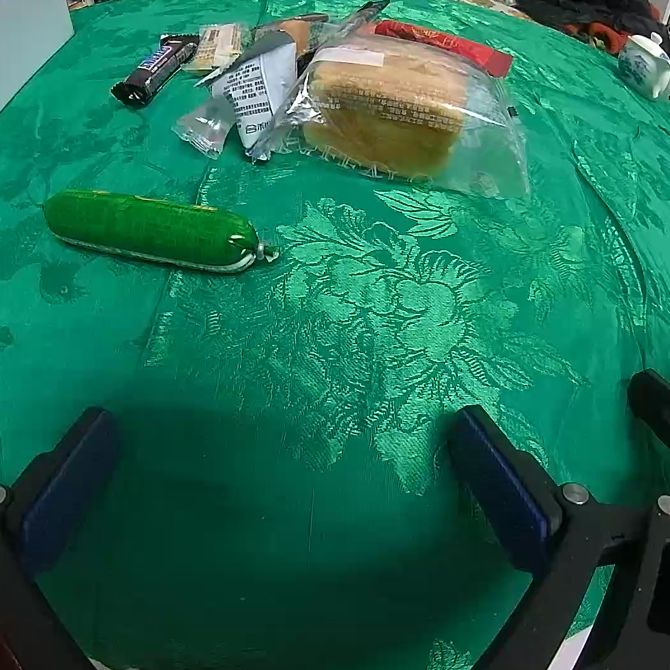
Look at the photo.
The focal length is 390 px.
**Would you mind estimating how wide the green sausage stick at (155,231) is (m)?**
0.023m.

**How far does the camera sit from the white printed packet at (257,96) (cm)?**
15.9cm.

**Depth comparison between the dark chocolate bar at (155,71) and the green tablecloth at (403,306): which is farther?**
The dark chocolate bar.

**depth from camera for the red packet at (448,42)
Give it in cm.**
22.8cm.

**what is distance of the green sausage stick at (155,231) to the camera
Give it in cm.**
13.2cm.

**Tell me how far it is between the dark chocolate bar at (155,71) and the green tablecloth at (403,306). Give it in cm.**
21.7cm.

